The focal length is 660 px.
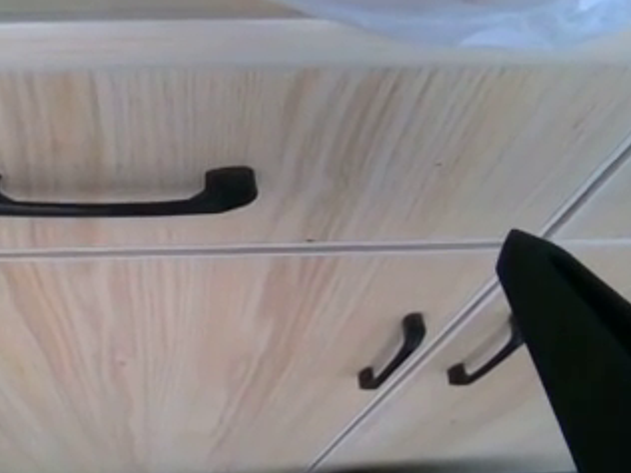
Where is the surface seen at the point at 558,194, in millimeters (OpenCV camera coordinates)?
(107, -18, 324)

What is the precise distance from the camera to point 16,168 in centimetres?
24.8

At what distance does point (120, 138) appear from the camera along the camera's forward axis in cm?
24.5

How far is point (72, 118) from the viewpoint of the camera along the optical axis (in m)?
0.231

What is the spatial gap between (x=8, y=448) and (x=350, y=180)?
0.505 metres

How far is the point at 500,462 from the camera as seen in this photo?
92.0 cm

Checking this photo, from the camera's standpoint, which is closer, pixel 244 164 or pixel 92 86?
pixel 92 86

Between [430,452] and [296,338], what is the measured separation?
0.449 metres

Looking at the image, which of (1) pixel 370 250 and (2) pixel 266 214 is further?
(1) pixel 370 250

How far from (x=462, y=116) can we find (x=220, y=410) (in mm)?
385

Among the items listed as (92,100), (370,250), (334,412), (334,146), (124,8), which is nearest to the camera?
(124,8)

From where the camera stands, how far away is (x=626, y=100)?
273 millimetres

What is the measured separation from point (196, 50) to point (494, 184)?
154mm

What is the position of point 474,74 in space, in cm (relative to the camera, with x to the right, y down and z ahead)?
(5.3, -5.5, 24.6)

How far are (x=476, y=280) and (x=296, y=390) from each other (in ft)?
0.660

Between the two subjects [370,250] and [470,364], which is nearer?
[370,250]

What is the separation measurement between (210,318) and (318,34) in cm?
22.1

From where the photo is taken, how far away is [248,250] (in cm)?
33.0

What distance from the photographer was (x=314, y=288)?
0.377 metres

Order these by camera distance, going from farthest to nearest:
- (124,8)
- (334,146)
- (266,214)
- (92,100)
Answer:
(266,214) > (334,146) > (92,100) > (124,8)

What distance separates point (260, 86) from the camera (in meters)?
0.233

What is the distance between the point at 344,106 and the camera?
24.9 cm

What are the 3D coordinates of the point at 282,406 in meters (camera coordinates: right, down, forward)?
(-0.029, 0.147, 0.573)
